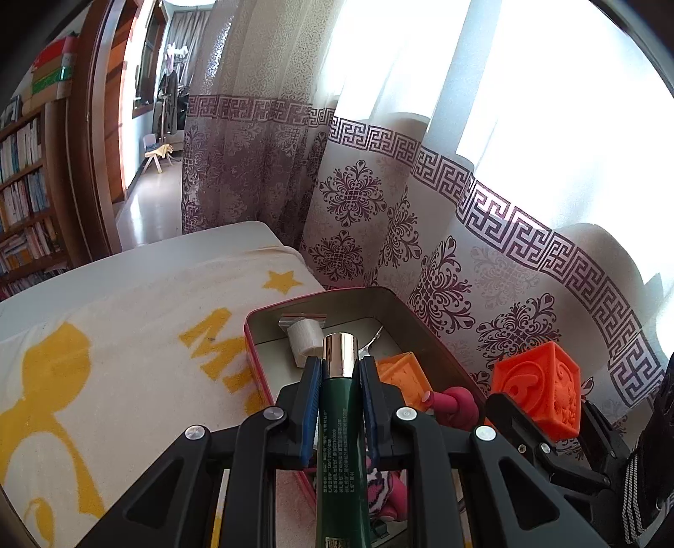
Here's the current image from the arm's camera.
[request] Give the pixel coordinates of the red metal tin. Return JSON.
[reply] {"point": [261, 380]}
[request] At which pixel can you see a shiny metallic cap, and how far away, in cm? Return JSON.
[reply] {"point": [340, 354], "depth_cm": 11.6}
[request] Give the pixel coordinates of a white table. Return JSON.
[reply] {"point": [236, 236]}
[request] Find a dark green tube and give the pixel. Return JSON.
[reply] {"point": [341, 443]}
